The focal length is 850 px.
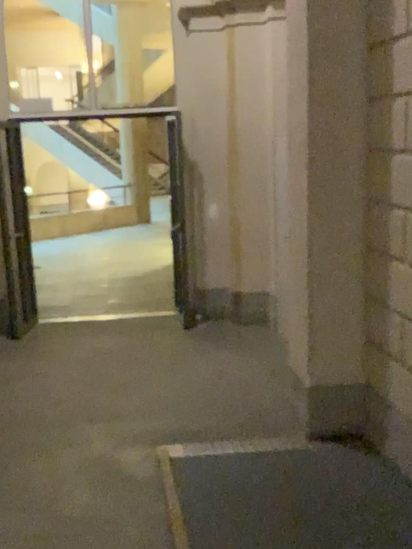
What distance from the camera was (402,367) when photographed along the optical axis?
15.2ft

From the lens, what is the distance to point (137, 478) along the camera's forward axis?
483cm

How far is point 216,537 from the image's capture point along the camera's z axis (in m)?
3.70

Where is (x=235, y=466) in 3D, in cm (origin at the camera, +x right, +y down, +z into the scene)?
(17, 108, 477)

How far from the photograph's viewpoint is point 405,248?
443cm

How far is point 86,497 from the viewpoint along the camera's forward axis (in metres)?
4.54

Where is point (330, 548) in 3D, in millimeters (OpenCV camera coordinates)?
(525, 1151, 3528)

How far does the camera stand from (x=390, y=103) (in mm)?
4606

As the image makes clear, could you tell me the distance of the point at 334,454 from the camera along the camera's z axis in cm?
497

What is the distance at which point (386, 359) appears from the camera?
5034 millimetres

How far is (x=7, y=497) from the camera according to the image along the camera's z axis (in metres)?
4.55
